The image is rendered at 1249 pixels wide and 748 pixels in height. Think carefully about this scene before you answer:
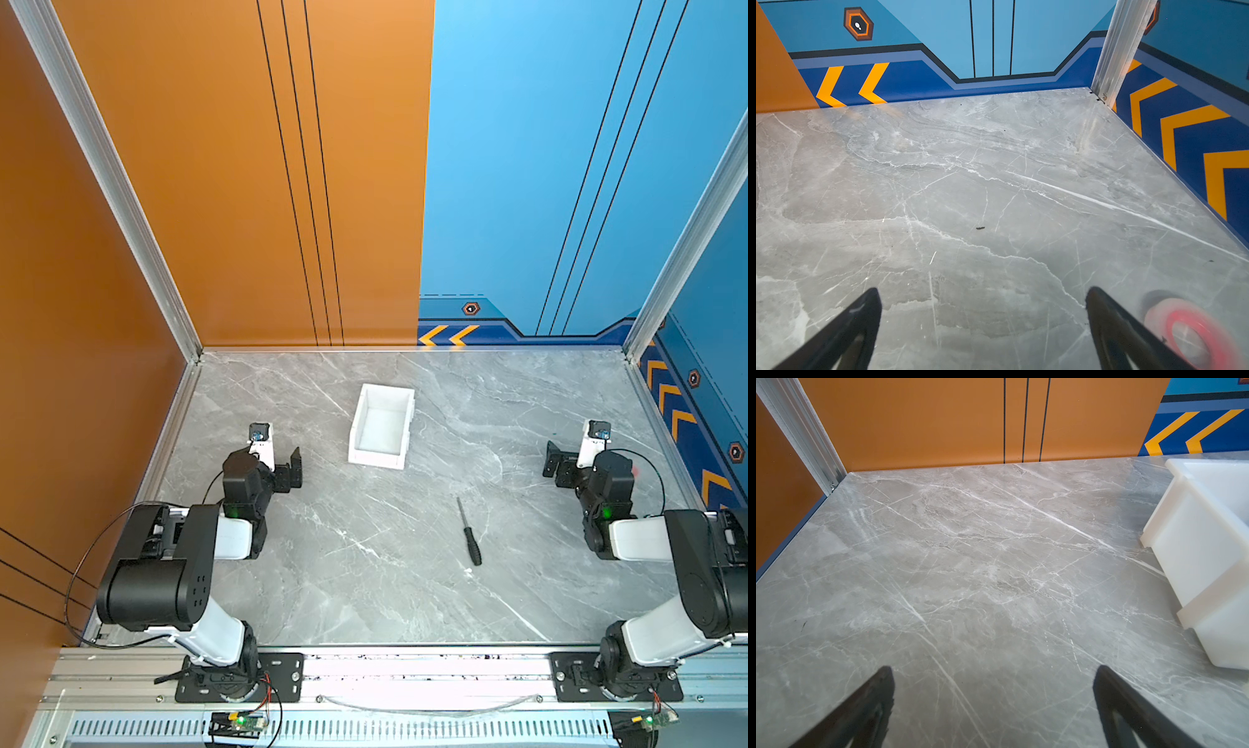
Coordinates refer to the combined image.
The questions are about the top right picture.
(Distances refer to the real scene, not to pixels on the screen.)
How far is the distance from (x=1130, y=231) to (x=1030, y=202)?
97 millimetres

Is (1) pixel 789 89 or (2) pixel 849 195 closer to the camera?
(2) pixel 849 195

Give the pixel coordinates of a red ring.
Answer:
(1172,318)

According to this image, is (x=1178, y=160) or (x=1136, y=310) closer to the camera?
(x=1136, y=310)

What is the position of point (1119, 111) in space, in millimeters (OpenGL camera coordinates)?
(235, 140, -441)

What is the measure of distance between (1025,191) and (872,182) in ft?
0.610

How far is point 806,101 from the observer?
1.238 feet

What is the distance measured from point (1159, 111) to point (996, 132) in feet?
0.875

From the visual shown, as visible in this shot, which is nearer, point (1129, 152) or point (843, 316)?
point (843, 316)

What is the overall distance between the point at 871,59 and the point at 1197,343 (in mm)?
527

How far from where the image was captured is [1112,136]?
1.029 ft

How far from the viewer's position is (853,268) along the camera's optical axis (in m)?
0.177

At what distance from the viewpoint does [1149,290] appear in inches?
7.07

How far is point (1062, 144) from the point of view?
300mm

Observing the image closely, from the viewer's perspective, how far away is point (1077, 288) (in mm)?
177

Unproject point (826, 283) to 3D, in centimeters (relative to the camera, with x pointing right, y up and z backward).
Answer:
(-15.1, -8.0, -16.7)

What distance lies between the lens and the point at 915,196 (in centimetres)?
23.1

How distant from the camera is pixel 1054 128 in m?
0.325
